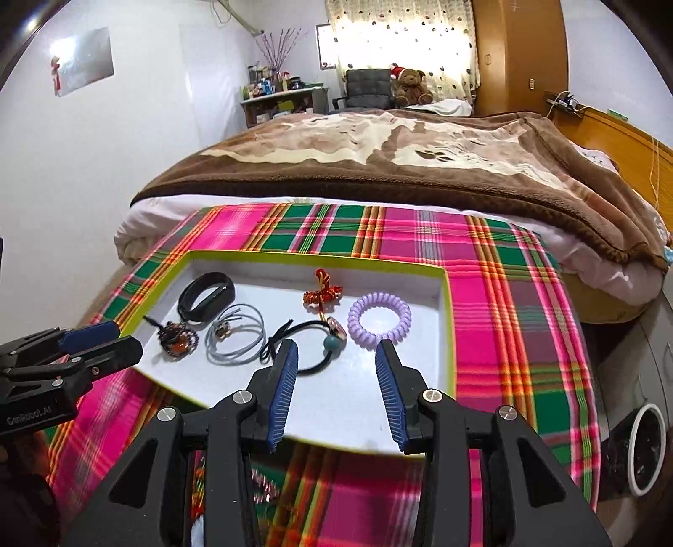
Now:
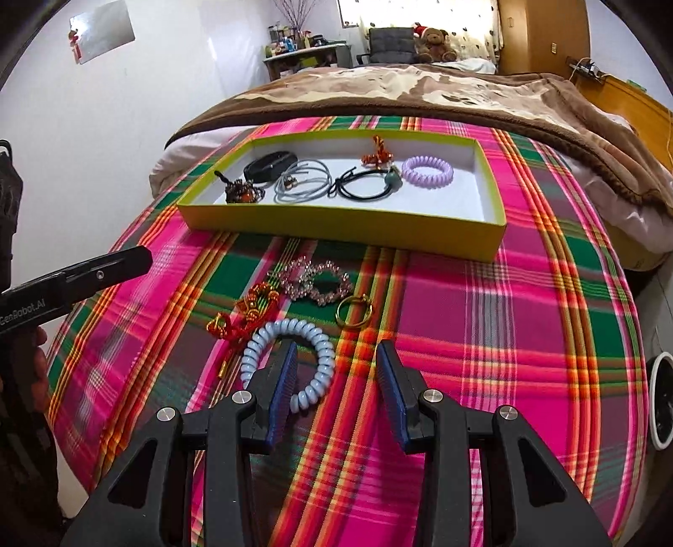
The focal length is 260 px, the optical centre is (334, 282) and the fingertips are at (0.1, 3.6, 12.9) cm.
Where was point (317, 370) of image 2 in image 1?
out of view
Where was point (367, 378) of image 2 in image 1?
out of view
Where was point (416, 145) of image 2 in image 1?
[370, 277]
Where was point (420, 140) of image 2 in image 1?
[375, 270]
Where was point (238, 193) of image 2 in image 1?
[171, 341]
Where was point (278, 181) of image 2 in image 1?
[210, 330]
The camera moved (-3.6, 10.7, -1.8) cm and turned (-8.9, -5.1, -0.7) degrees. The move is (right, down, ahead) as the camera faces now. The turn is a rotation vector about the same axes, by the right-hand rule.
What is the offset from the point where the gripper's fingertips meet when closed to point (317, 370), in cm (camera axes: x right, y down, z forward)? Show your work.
Match in image 1: out of view, so can't triangulate
Estimated depth ≈ 12.7 cm
Right of the camera ≈ -0.8 cm
Down from the camera ≈ 4.5 cm
Offset = (right, down, depth) - fingertips = (-0.8, 4.5, 12.7) - (0.1, 3.6, 12.9) = (-0.9, 0.9, -0.2) cm
Between the fingers? yes
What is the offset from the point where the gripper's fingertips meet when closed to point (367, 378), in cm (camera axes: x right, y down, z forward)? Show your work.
Match in image 1: out of view, so can't triangulate
Estimated depth ≈ 12.5 cm
Right of the camera ≈ 1.7 cm
Down from the camera ≈ 4.9 cm
Offset = (right, down, depth) - fingertips = (1.7, 4.9, 12.5) - (0.1, 3.6, 12.9) = (1.6, 1.3, -0.4) cm
Between the fingers? maybe
